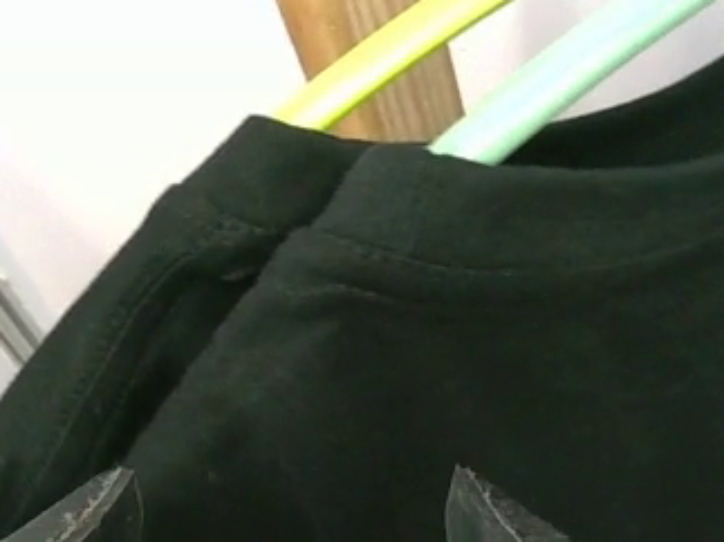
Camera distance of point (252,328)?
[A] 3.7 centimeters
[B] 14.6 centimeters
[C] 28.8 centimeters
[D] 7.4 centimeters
[B] 14.6 centimeters
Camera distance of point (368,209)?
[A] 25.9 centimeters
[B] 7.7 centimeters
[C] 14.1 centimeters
[C] 14.1 centimeters
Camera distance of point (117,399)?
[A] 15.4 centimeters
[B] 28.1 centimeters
[A] 15.4 centimeters
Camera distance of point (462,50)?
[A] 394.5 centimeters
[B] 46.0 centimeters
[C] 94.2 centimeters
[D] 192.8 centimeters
[B] 46.0 centimeters
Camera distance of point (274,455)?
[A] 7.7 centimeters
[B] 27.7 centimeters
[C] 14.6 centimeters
[C] 14.6 centimeters
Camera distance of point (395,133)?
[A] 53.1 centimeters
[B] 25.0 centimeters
[B] 25.0 centimeters
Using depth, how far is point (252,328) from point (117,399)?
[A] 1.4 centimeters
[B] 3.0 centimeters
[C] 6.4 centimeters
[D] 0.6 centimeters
[B] 3.0 centimeters
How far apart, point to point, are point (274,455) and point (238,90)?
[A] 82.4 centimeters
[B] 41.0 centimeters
[B] 41.0 centimeters
